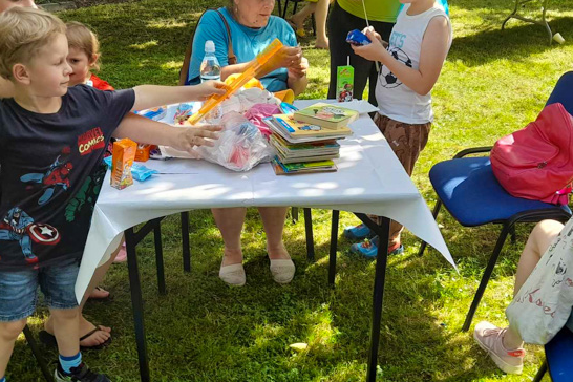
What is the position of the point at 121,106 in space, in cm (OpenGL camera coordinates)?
(-61, 31, -235)

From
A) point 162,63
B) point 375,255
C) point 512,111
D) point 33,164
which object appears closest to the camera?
point 33,164

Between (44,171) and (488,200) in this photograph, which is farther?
(488,200)

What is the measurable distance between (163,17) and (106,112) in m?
6.20

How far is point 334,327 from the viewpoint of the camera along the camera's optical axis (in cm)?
306

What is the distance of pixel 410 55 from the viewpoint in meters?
3.09

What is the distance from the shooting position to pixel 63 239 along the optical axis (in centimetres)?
227

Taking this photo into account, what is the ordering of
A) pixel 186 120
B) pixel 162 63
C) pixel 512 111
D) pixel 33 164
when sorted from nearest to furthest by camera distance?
1. pixel 33 164
2. pixel 186 120
3. pixel 512 111
4. pixel 162 63

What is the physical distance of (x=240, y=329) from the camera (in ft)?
9.98

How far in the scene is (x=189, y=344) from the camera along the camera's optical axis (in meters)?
2.93

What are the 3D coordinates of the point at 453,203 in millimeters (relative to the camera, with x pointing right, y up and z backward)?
(784, -58, -3034)

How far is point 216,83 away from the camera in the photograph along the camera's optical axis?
2.62 meters

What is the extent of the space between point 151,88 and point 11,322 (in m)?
1.02

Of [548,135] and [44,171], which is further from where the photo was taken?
[548,135]

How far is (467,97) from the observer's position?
19.1 feet

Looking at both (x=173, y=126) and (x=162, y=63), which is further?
(x=162, y=63)

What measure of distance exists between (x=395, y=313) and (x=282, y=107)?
1.19m

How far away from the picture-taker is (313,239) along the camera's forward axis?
3675 mm

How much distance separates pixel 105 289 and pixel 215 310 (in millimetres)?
623

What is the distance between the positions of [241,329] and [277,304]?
0.26 m

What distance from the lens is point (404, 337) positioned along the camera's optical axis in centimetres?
300

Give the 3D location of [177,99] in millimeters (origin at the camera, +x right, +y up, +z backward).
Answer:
(-431, 363, -2540)

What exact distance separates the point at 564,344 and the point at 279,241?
163cm
